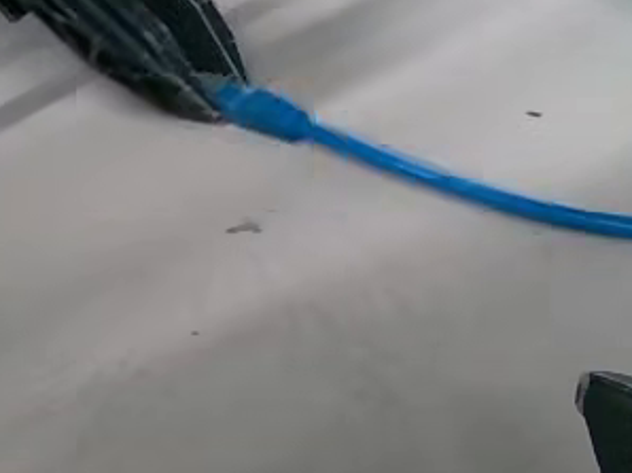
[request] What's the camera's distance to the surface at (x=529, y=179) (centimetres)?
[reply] 21.2 centimeters
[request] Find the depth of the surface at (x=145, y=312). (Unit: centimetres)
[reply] 18.3 centimeters
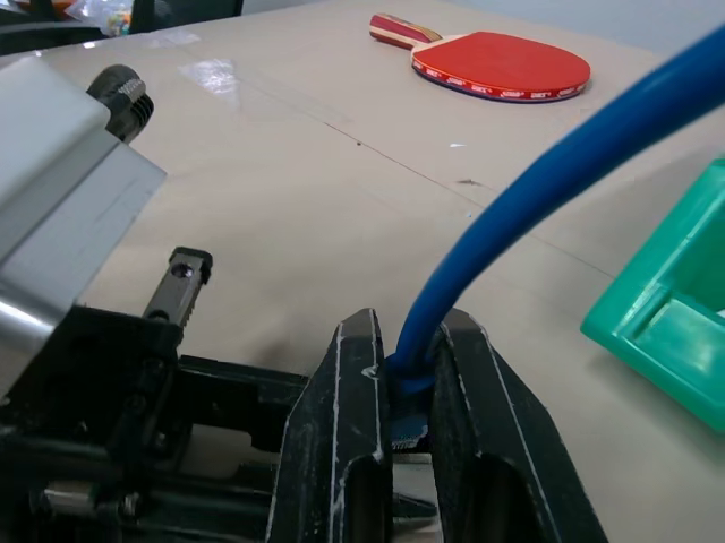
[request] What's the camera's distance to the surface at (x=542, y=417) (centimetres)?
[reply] 6.4 centimeters
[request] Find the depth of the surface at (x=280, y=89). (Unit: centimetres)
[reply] 38.7 centimeters
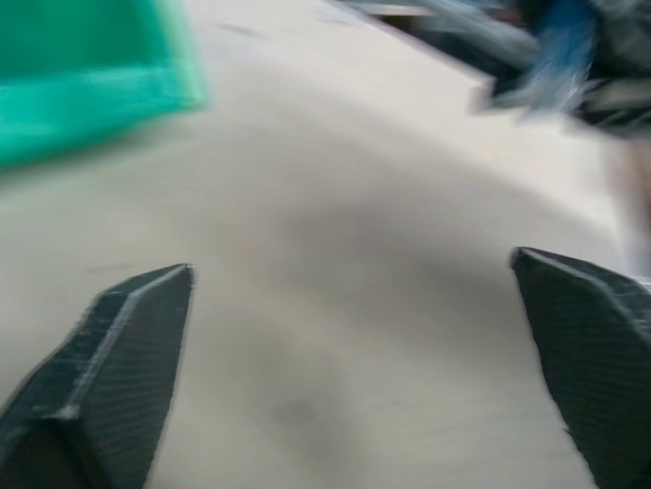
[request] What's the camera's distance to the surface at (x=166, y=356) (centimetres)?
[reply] 8.2 centimeters
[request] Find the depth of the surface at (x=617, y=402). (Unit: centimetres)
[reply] 6.6 centimeters
